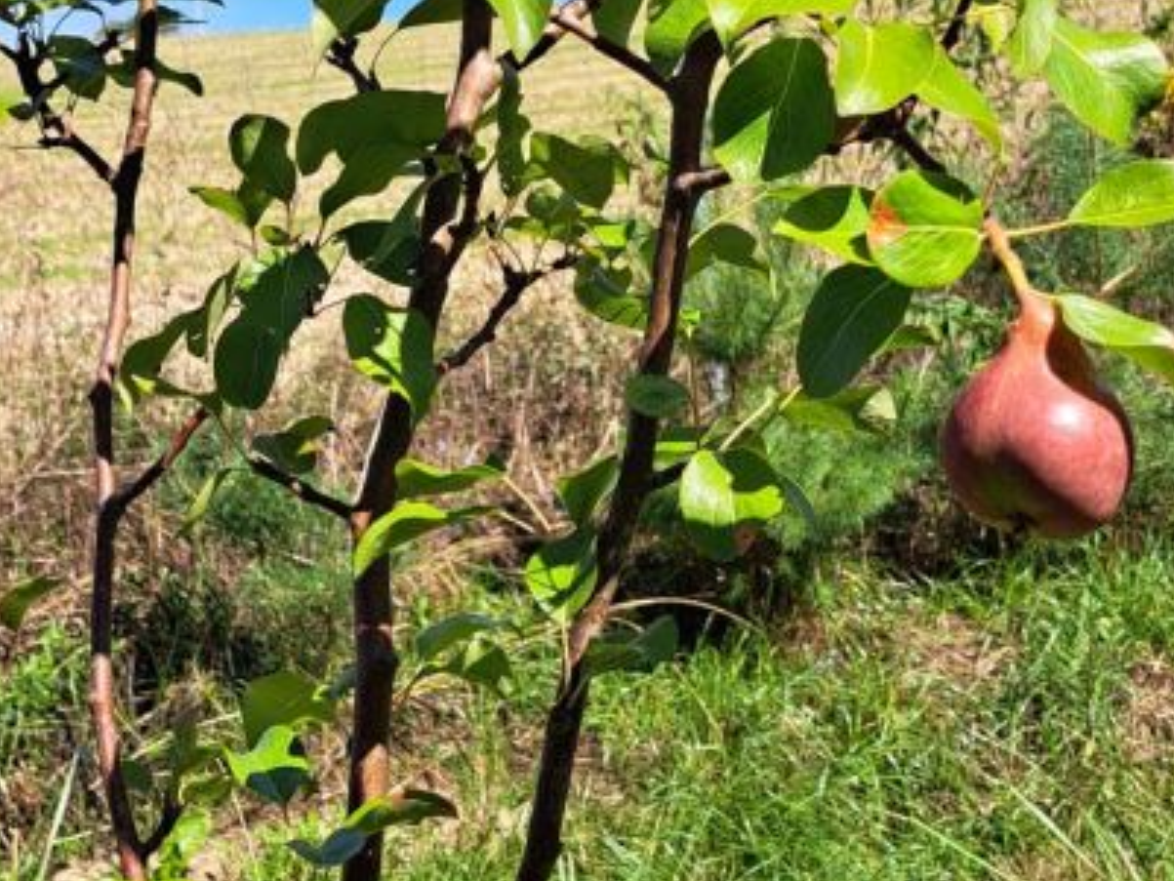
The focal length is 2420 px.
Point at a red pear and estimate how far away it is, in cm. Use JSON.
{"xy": [1037, 434], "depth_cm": 85.8}
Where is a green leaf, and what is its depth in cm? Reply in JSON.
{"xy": [1163, 194], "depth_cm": 81.5}
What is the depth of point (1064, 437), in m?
0.855
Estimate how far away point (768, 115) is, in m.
0.757
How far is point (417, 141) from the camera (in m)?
0.996
